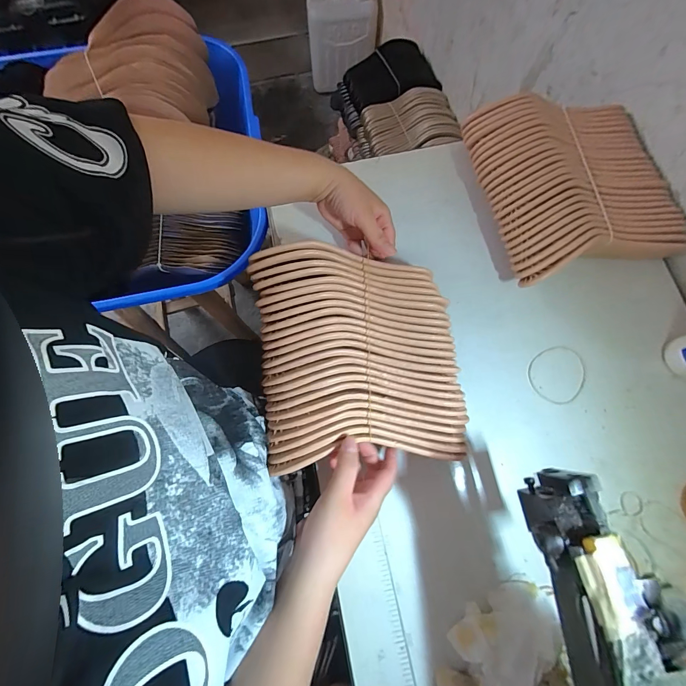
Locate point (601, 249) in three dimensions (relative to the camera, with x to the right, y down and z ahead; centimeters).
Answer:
(32.7, -12.0, 44.5)

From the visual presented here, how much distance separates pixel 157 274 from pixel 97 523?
0.481 metres

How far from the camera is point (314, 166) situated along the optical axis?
0.373 m

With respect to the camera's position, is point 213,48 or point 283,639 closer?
point 283,639

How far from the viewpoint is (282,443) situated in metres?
0.365

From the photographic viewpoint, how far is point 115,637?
0.535 ft

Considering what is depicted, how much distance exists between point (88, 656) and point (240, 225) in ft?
1.758

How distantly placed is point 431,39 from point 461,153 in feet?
2.273

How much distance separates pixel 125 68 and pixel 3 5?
74.9cm

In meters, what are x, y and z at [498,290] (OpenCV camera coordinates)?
(0.213, -0.074, 0.479)

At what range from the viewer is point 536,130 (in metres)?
0.433

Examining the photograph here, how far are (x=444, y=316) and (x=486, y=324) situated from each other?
0.090 metres

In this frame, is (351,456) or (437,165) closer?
(351,456)

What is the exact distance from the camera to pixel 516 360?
45.1 centimetres

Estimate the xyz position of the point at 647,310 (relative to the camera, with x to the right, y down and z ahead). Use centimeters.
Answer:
(39.1, -4.3, 45.4)

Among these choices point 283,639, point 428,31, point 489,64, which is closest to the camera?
point 283,639

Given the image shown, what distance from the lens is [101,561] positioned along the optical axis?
180 mm

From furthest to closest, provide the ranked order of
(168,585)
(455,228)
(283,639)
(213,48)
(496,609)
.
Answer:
(213,48)
(455,228)
(496,609)
(283,639)
(168,585)

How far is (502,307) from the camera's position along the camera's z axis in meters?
0.472

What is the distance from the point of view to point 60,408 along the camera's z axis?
0.171m

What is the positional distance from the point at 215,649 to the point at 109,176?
33.6 centimetres

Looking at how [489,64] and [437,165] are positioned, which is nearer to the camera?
[437,165]

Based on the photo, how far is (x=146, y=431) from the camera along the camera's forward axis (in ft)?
0.669
